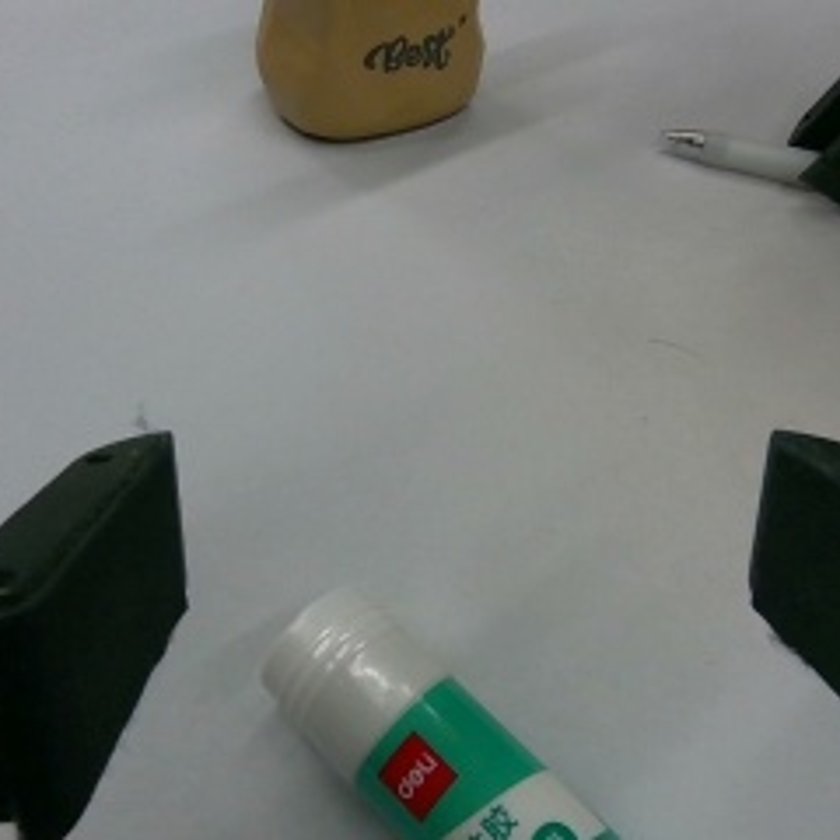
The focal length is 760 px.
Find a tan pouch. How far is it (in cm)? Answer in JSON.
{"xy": [369, 61], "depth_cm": 25.5}
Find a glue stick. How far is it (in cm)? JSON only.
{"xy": [407, 736], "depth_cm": 12.5}
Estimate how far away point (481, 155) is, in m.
0.281
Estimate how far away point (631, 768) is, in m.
0.147
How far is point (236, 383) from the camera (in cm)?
20.6
